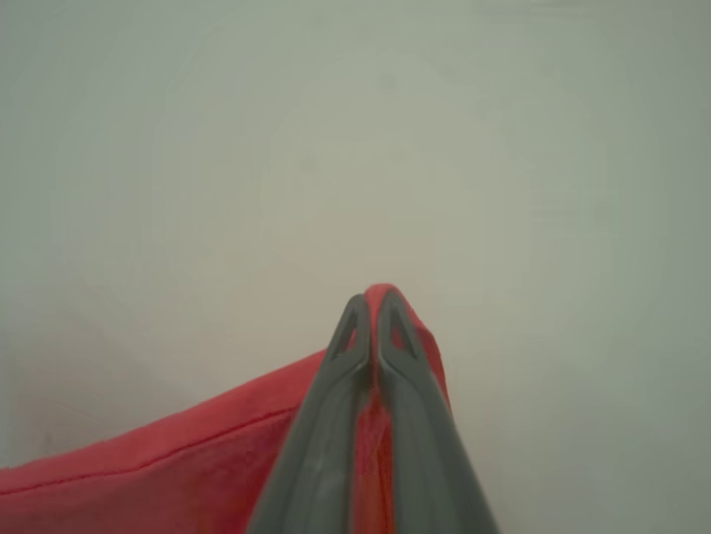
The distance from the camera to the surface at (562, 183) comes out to 0.259 m.
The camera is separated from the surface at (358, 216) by 0.318 m.
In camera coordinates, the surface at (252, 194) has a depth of 0.347 m.
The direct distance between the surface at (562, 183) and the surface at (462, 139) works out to 0.081 m.
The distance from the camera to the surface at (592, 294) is 0.258 m.
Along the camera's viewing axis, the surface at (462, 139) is 0.279 m out.
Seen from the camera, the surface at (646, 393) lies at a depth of 0.243 m.
